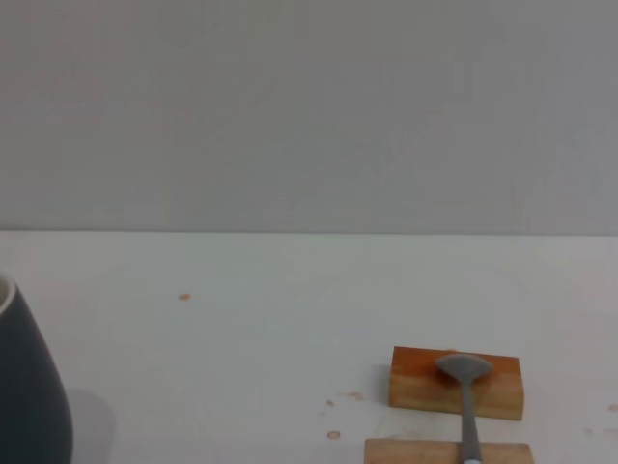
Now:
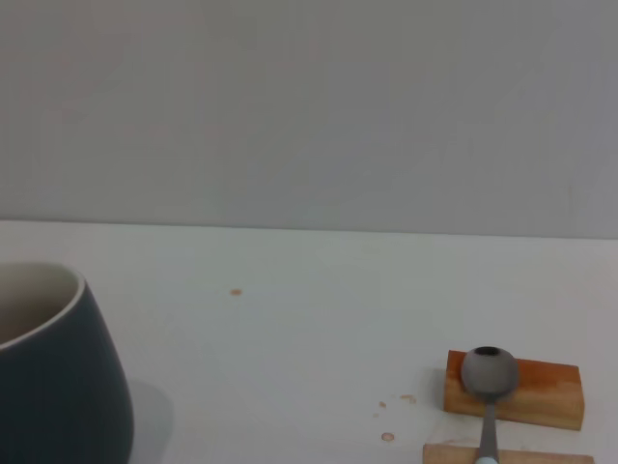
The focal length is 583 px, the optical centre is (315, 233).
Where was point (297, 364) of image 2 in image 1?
[245, 367]
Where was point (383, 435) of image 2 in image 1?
[329, 433]
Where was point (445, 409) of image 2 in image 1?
[390, 404]
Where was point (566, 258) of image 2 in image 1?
[508, 255]
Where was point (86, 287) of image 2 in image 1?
[17, 292]
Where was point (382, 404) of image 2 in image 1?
[329, 402]
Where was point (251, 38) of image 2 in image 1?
[195, 39]
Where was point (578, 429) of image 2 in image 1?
[519, 419]
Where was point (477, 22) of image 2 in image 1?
[418, 25]
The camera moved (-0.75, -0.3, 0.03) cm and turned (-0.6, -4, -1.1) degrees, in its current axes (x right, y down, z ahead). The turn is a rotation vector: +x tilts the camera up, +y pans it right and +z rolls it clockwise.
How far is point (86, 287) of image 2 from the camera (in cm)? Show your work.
In image 1: (17, 292)
Lens distortion: small
Without the rotation = (17, 292) rotated by (0.6, 4, 1.1) degrees = (66, 279)
Parallax in x = 66 - 86 = -20 px
Pixels from centre = 66 - 315 = -249 px
Depth = (focal length × move right - pixels from centre × move ahead) / parallax = (583 × (-0.75) - (-249) × 0.03) / (-20) = (-437.25 - (-7.47)) / (-20) = -429.78 / (-20) = 21.5 cm
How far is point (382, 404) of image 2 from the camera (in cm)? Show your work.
In image 1: (329, 402)
Lens distortion: small
Without the rotation = (329, 402) rotated by (0.6, 4, 1.1) degrees = (367, 397)
Parallax in x = 367 - 382 = -15 px
Pixels from centre = 367 - 315 = 52 px
Depth = (focal length × move right - pixels from centre × move ahead) / parallax = (583 × (-0.75) - 52 × 0.03) / (-15) = (-437.25 - 1.56) / (-15) = -438.81 / (-15) = 29.3 cm
